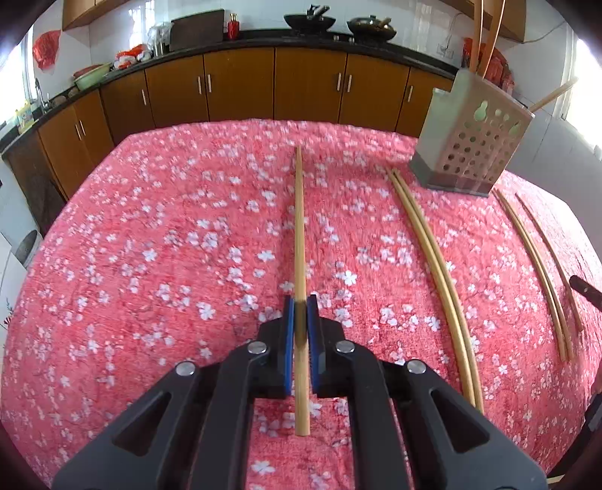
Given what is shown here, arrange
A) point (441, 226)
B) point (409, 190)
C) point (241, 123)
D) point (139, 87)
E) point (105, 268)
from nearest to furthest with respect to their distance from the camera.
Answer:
point (105, 268)
point (441, 226)
point (409, 190)
point (241, 123)
point (139, 87)

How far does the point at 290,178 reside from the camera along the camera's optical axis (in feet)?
0.708

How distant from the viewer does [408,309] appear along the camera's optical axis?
0.447 feet

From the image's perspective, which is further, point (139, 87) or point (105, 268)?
point (139, 87)

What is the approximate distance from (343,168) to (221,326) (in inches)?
7.60

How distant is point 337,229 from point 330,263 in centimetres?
3.3

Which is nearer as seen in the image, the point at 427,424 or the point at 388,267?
the point at 427,424

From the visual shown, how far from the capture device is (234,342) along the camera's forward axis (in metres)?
0.118

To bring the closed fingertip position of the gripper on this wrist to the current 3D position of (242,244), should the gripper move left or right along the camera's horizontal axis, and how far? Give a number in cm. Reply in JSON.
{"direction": "left", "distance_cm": 4.1}

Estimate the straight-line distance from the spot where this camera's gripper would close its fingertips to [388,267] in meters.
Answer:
0.071

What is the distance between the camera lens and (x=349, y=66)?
0.940 m

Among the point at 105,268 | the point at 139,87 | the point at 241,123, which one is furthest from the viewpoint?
the point at 139,87

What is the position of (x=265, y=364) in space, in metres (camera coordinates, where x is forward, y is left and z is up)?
(0.073, 0.012, -0.041)

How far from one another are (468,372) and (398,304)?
0.071m

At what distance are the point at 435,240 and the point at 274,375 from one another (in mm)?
165

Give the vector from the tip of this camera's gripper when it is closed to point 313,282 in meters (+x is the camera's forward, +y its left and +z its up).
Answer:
(0.015, -0.009, 0.012)

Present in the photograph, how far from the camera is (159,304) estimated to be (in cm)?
12.6

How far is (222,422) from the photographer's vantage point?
4.4 cm

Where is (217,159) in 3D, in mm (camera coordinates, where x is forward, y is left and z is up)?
(233, 92, 96)

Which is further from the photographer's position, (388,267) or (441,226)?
(441,226)

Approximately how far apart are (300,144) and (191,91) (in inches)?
46.75

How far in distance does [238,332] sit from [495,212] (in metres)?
0.320

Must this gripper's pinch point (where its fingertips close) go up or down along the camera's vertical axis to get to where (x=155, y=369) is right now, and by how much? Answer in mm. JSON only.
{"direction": "down", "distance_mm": 36}

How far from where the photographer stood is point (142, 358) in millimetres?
102

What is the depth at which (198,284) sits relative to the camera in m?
0.138

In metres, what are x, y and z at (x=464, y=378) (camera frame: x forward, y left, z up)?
(0.101, -0.105, -0.084)

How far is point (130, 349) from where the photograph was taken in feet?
0.339
